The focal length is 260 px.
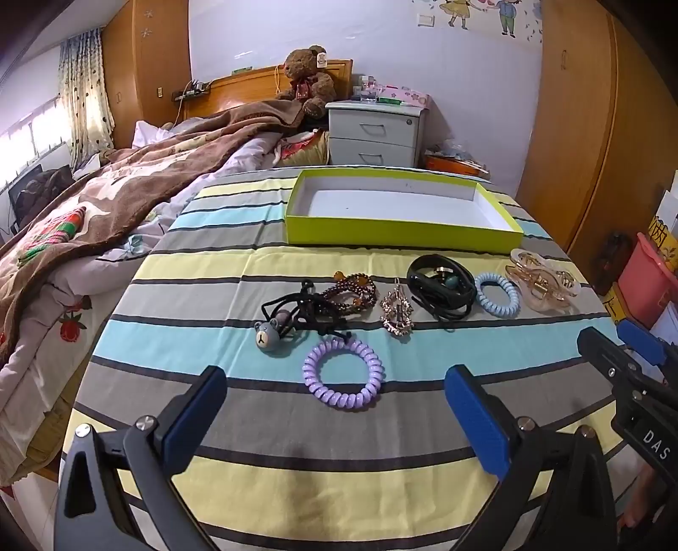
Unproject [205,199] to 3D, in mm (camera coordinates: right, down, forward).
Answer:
(-213, -152, 372)

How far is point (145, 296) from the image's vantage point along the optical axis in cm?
21.9

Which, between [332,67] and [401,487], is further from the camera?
[332,67]

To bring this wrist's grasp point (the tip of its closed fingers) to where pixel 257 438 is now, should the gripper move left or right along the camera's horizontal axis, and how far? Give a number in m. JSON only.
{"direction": "left", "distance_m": 0.047}

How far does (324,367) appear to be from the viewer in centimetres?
17.2

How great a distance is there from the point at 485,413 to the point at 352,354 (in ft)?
0.376

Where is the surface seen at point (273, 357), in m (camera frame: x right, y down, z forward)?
(-0.043, 0.047, 0.177)

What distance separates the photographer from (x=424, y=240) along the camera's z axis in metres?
0.259

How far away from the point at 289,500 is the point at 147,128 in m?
2.237

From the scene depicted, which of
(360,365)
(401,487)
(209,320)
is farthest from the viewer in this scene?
(209,320)

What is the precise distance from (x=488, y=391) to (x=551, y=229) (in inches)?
37.51

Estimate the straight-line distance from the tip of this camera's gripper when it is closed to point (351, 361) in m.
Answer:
0.049

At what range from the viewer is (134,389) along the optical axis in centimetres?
14.8

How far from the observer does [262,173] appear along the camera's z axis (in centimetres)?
44.1

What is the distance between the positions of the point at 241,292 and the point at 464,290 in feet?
0.648

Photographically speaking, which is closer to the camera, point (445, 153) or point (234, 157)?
point (234, 157)

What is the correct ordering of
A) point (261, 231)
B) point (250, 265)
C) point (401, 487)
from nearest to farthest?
point (401, 487) → point (250, 265) → point (261, 231)

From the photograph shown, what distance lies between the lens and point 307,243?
27.1 centimetres

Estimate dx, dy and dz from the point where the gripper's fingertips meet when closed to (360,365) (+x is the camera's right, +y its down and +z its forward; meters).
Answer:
(0.017, 0.016, 0.043)

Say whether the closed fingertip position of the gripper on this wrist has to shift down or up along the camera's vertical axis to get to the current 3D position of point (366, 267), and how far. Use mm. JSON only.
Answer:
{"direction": "up", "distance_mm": 58}

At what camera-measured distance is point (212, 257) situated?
0.850 feet

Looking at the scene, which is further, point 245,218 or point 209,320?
point 245,218

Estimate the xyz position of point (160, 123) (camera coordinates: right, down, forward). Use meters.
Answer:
(-1.386, -1.335, 1.395)

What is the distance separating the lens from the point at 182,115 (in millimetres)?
1537

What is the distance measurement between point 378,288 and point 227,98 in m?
2.005

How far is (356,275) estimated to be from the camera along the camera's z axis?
227mm

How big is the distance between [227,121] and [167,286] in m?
1.260
